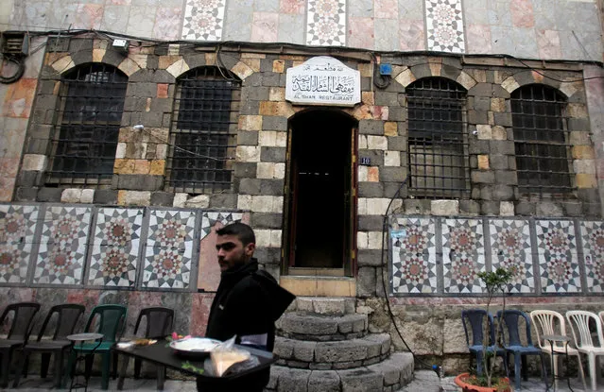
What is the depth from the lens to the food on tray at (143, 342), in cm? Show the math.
Opposite edges: (133, 342), (157, 341)
True size across the line of sight ≈ 13.7 cm
Size in pixels = √((157 - 133)² + (342 - 341)²) = 24 px
Focal length ≈ 350 px
Depth = focal length · true size / size in pixels = 350 · 13.7 / 24 = 199.8 cm
